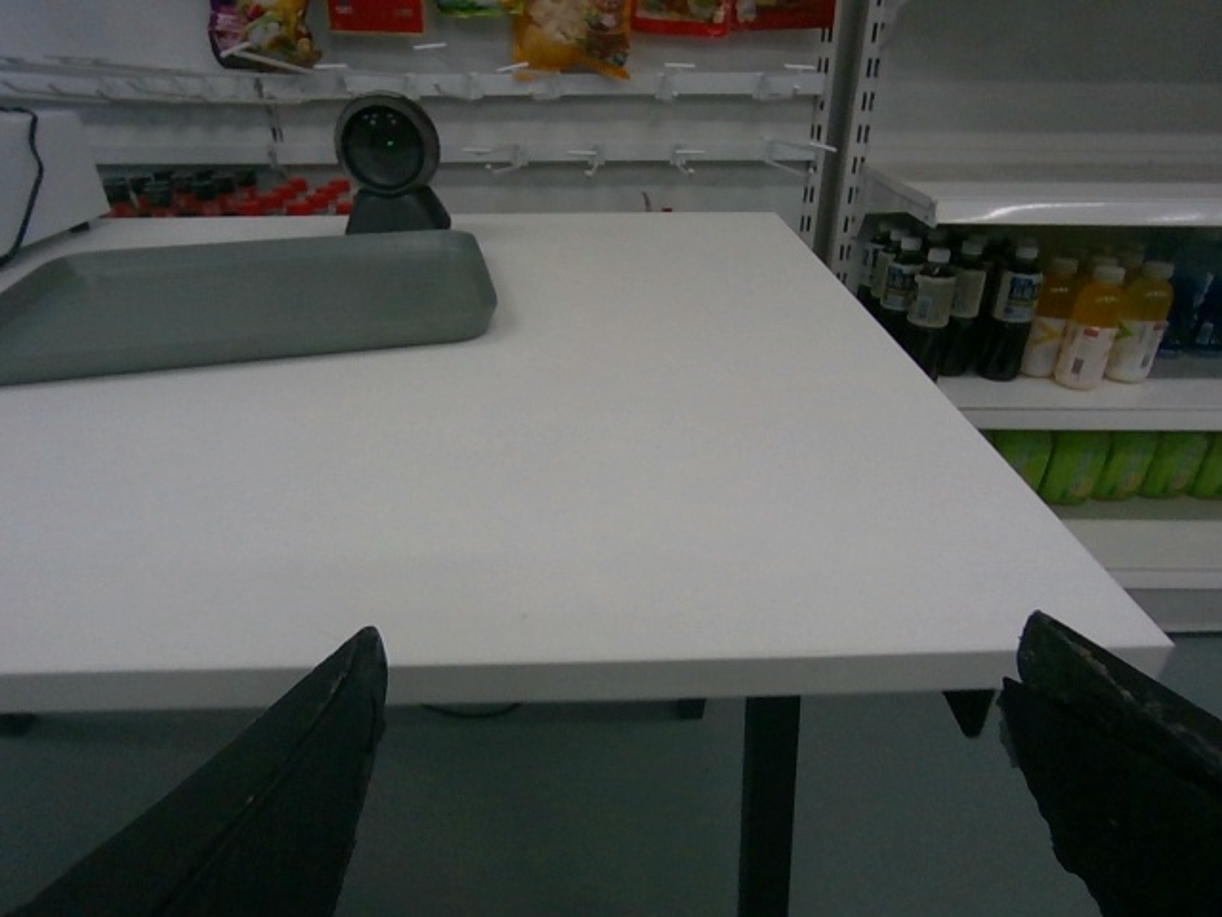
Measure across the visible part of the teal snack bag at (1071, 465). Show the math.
Physical span ≈ 9.9 cm
Endpoints: (1048, 460), (1100, 473)
Span in pixels = √((1100 − 1048)² + (473 − 460)²) = 54 px
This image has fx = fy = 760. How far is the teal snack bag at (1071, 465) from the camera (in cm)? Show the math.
Depth = focal length × physical span ÷ span in pixels = 760 × 9.9 ÷ 54 = 139.3 cm
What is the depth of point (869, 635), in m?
0.271
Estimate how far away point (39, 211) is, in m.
0.721
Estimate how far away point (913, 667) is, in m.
0.267
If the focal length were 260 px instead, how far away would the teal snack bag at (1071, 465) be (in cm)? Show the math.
Depth = focal length × physical span ÷ span in pixels = 260 × 9.9 ÷ 54 = 47.7 cm
